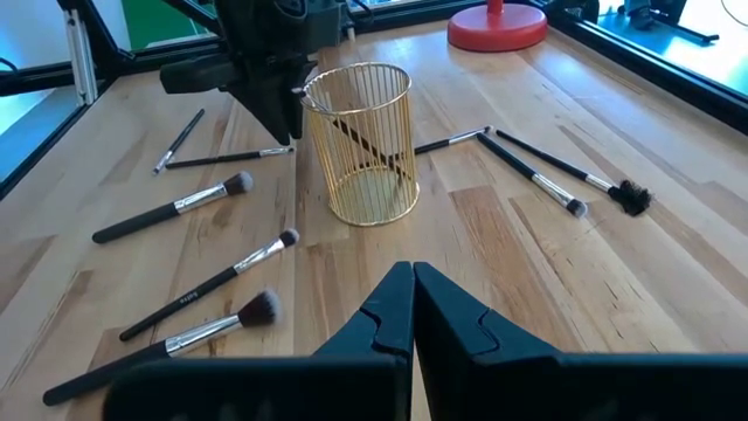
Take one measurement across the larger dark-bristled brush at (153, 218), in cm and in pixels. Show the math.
True size ~ 14.3 cm
Endpoints: (96, 242), (251, 178)
Size in pixels = sqrt((251 - 96)**2 + (242 - 178)**2) = 168 px
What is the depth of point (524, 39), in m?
0.56
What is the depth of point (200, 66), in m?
0.29
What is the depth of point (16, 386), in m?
0.24
